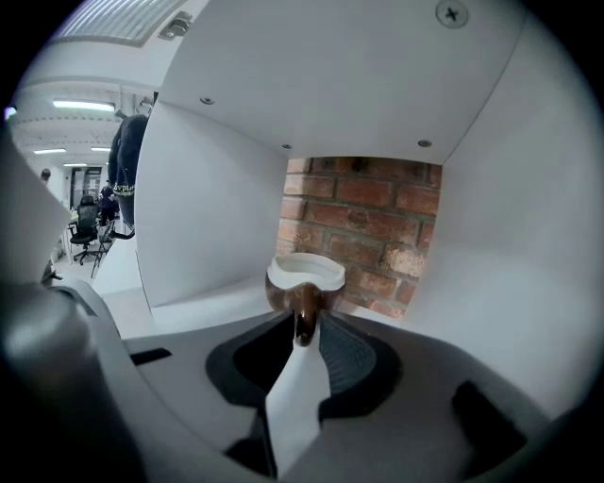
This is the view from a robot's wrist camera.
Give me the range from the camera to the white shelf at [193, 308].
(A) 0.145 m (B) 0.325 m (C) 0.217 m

(A) 0.145 m

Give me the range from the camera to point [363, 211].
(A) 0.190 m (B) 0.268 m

(B) 0.268 m

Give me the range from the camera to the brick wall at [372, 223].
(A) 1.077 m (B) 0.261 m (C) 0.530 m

(B) 0.261 m

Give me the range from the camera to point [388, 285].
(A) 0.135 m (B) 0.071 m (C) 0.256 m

(C) 0.256 m

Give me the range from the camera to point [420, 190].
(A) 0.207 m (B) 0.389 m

(A) 0.207 m

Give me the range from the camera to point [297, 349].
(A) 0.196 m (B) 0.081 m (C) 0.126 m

(C) 0.126 m

